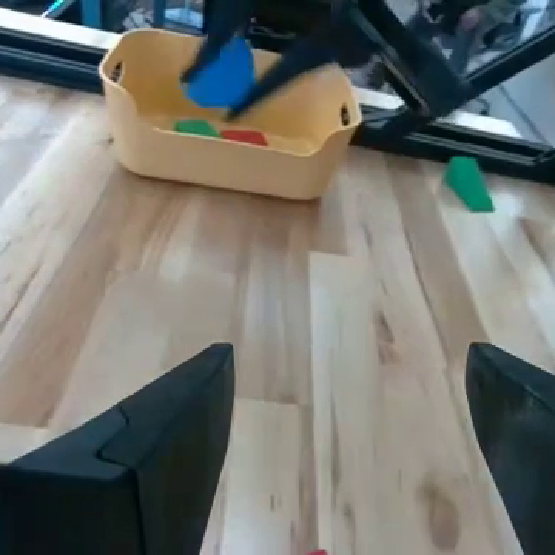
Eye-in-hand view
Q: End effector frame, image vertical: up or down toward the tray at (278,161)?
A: In the gripper's camera frame, the direction toward the tray at (278,161) is up.
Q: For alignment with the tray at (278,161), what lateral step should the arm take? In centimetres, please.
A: The lateral move that lines the hand up with the tray at (278,161) is 3.6cm to the left.
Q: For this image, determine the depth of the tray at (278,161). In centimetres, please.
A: Seen from the camera, the tray at (278,161) lies at a depth of 39.5cm.
